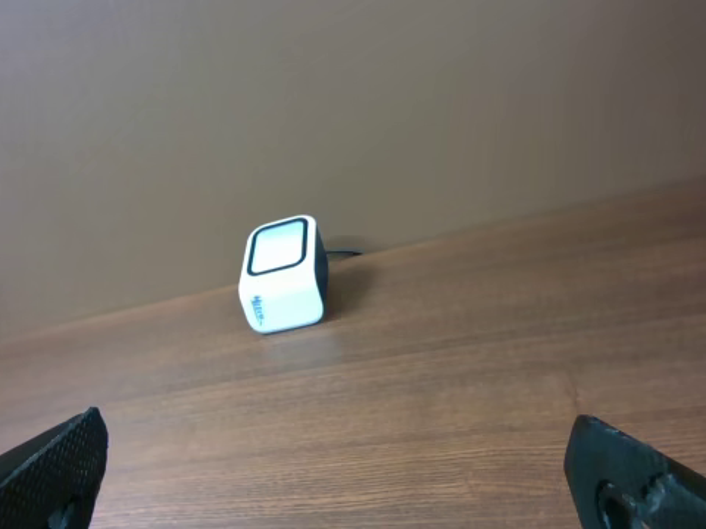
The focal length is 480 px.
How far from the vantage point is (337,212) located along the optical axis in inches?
24.43

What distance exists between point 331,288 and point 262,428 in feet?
0.724

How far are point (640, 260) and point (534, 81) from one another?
222 mm

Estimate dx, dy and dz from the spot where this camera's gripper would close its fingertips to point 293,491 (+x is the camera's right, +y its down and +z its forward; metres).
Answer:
(-0.038, 0.122, 0.231)

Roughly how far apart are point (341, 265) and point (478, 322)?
0.239m

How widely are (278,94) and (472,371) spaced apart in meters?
0.381

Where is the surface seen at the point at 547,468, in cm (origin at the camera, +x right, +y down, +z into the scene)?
(11.6, 12.1, 28.7)

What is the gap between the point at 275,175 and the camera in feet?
1.985

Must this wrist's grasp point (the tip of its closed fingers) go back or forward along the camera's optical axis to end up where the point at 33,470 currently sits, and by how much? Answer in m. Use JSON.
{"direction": "back", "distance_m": 0.024}

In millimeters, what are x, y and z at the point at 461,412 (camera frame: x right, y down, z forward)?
(77, 106, 346)

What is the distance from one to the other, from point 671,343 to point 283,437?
0.296 m

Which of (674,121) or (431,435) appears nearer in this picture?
(431,435)

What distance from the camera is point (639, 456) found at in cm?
7.6

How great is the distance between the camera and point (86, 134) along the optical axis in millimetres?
604

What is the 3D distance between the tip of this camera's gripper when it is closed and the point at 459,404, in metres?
0.279

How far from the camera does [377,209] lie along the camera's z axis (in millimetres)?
613

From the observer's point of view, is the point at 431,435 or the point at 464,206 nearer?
the point at 431,435

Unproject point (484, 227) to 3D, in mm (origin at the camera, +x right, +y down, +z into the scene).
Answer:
(165, -47, 608)

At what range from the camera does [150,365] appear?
0.545 metres

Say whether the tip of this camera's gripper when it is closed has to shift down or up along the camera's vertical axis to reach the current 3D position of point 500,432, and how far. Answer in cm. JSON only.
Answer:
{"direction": "down", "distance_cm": 7.8}

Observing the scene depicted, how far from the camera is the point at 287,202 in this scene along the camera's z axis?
0.621 metres

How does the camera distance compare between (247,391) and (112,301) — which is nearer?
(247,391)

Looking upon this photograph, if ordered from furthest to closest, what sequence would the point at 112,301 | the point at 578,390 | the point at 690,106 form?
the point at 112,301 → the point at 690,106 → the point at 578,390

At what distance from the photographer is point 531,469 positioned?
11.41 inches

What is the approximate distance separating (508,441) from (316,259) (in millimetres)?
282

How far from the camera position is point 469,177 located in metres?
0.582

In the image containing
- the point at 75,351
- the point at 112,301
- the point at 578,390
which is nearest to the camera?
the point at 578,390
